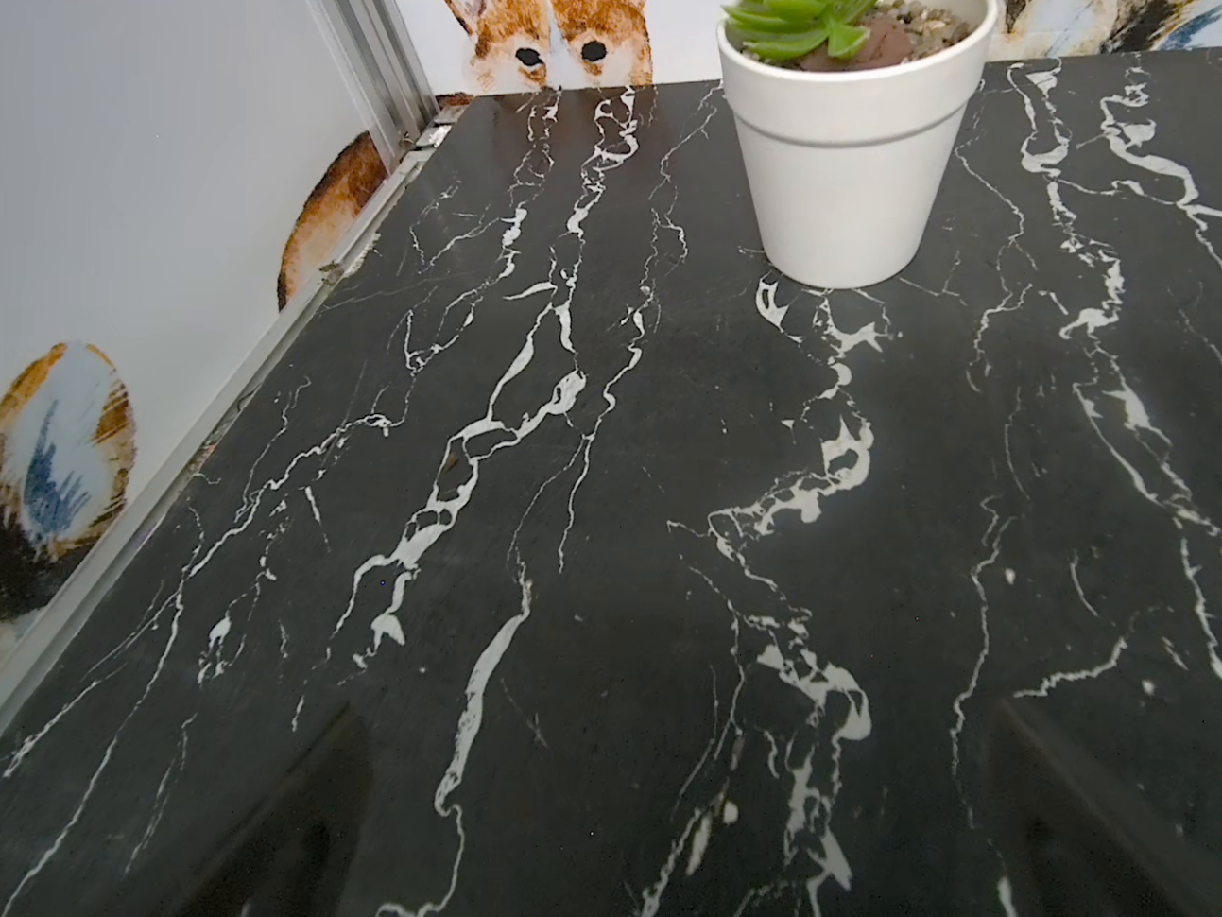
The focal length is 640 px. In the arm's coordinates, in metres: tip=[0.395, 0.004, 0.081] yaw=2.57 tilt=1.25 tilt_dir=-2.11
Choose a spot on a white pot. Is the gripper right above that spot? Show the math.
White pot: at (847, 139)
Where the gripper would land: (720, 843)
Gap right in the image ≈ 0.054 m
Gap up in the image ≈ 0.161 m
Image right, in the arm's axes = (cos(yaw), sin(yaw)) = (cos(2.57), sin(2.57)) = (-0.841, 0.541)
Image up, in the arm's axes = (-sin(yaw), cos(yaw)) = (-0.541, -0.841)
Move = gap right × image right + gap up × image up = 0.054 × (-0.841, 0.541) + 0.161 × (-0.541, -0.841) = (-0.133, -0.106) m
Goal = tip + move = (0.395, 0.004) + (-0.133, -0.106) = (0.262, -0.102) m
Distance to move = √((-0.133)² + (-0.106)²) = 0.170 m
Lined up (within 0.02 m)? 0.170 ≥ 0.02, so no
